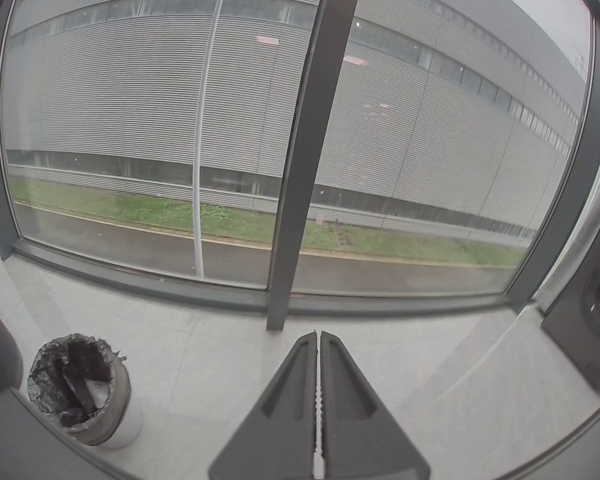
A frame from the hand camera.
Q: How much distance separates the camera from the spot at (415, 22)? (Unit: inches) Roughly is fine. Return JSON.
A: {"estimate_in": 17}
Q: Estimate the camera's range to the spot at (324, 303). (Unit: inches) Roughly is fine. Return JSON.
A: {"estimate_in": 36}
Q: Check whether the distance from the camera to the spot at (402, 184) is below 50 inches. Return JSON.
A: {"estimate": true}
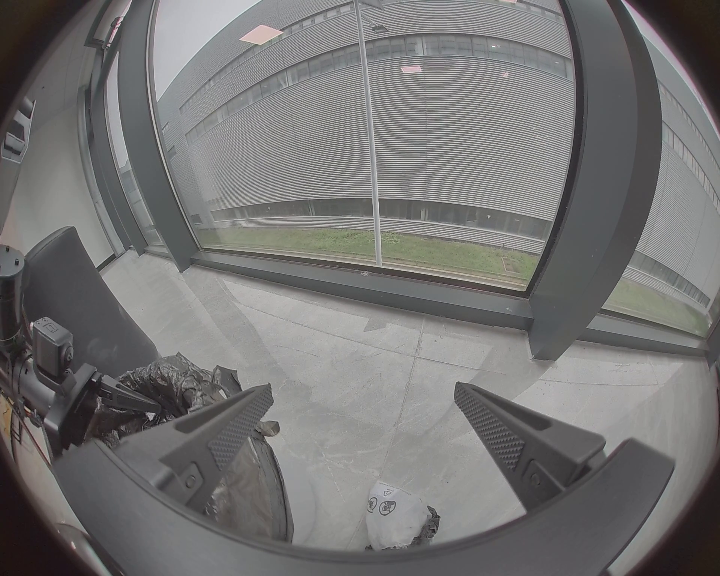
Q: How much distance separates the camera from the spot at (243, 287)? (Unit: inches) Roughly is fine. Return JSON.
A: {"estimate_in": 25}
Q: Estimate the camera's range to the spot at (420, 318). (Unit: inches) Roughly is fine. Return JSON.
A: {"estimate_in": 18}
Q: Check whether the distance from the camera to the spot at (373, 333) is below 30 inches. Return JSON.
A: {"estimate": true}
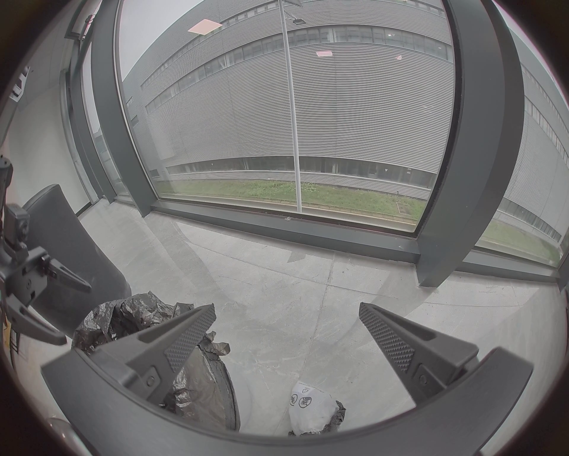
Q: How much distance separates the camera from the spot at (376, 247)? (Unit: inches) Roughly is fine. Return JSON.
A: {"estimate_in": 16}
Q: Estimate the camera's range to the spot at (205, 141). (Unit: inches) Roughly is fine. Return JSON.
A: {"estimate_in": 20}
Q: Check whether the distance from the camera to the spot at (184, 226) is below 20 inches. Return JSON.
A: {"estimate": false}
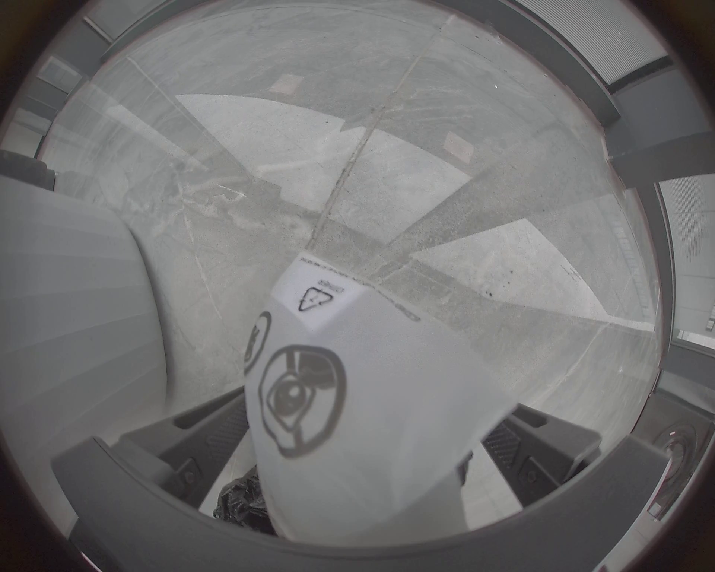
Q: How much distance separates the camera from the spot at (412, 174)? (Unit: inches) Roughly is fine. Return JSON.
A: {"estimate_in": 4}
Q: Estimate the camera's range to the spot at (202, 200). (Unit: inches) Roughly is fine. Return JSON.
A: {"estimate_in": 4}
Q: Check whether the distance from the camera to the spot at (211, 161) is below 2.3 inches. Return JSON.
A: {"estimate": false}
